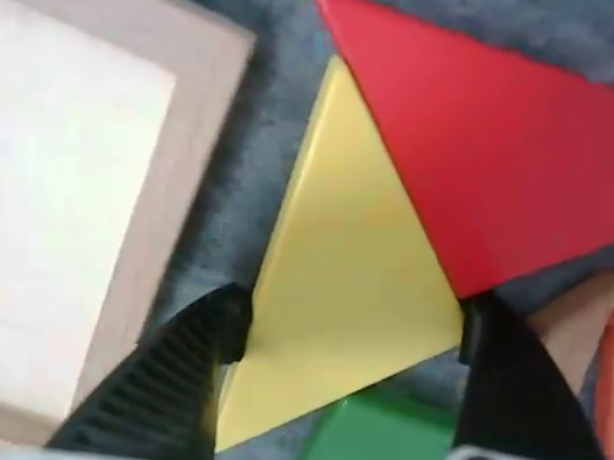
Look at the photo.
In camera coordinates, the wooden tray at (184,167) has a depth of 10.5 cm.
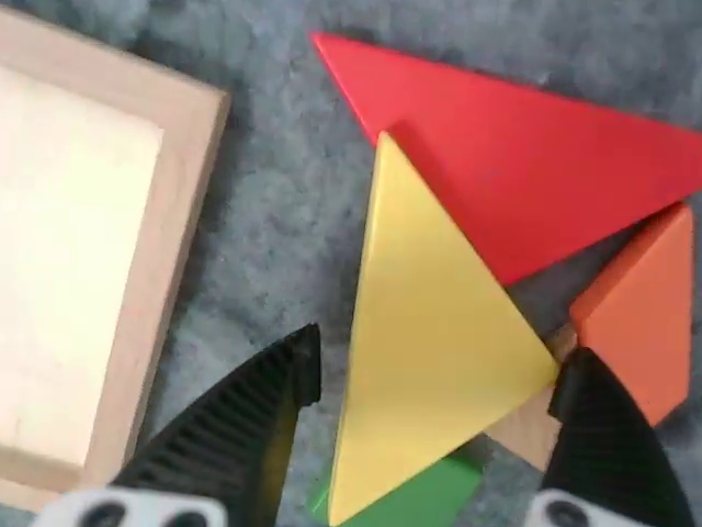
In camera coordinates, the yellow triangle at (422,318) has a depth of 11.2 cm.
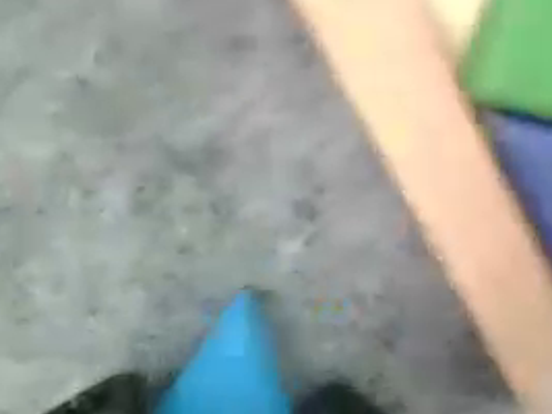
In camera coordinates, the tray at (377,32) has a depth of 8.8 cm.
